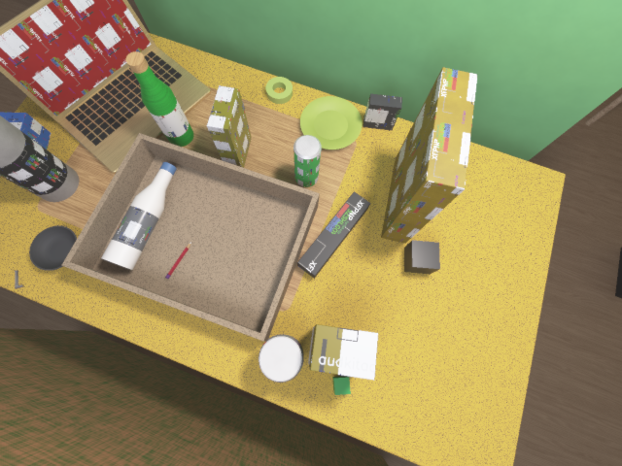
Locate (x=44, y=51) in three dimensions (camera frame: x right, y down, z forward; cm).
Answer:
(-55.6, -37.8, 71.1)

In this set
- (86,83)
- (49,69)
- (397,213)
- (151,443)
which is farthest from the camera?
(86,83)

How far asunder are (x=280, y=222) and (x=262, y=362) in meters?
0.298

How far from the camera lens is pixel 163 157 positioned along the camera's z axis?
0.770 meters

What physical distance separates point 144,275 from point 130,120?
0.369m

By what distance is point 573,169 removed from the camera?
170.7 centimetres

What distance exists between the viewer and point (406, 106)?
1.014 metres

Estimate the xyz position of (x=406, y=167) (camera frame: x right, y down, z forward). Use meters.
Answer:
(0.177, -0.121, 0.630)

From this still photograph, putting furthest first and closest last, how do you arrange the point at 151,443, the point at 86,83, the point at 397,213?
the point at 86,83 → the point at 151,443 → the point at 397,213

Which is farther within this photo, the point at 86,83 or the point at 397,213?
the point at 86,83

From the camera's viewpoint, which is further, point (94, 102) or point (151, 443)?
point (94, 102)

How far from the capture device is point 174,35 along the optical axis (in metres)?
1.110

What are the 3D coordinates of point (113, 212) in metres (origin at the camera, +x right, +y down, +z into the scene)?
(-0.407, -0.043, 0.702)

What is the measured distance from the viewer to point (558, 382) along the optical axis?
141.2 cm

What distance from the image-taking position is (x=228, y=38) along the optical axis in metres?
1.030

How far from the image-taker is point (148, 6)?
103.3cm

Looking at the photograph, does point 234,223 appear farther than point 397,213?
Yes

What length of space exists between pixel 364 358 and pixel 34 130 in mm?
832

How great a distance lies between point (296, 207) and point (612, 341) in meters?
1.596

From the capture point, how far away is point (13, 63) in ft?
2.248

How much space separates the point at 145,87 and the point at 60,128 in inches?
13.06

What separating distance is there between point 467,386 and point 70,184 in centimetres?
91.4

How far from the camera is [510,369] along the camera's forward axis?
0.666 meters
